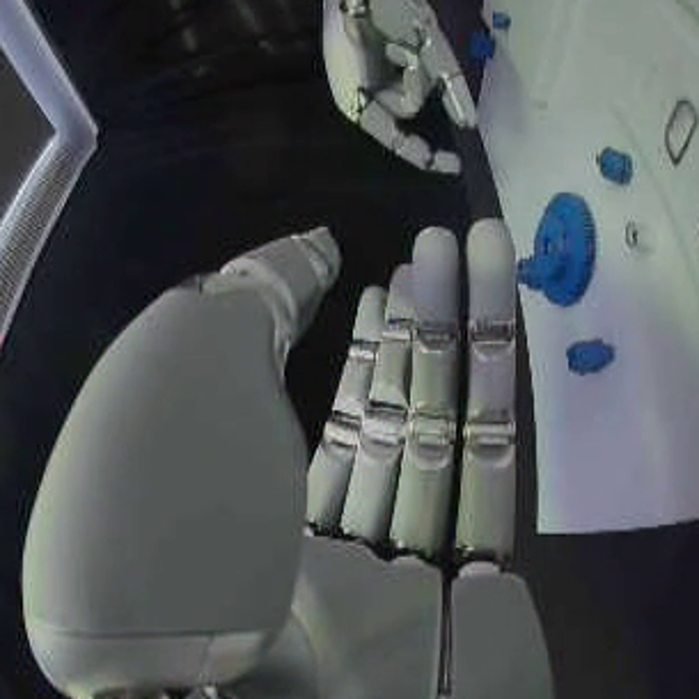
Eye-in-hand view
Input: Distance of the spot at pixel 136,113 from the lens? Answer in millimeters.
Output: 1197 millimeters.
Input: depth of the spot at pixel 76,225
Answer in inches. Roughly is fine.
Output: 39 inches.
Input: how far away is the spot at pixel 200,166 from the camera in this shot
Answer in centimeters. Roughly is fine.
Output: 98 centimeters.
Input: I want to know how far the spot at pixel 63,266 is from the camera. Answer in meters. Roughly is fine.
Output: 0.92 meters.
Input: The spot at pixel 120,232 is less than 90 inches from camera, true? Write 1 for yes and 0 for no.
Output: 1
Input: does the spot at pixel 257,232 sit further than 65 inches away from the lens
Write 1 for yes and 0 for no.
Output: 0
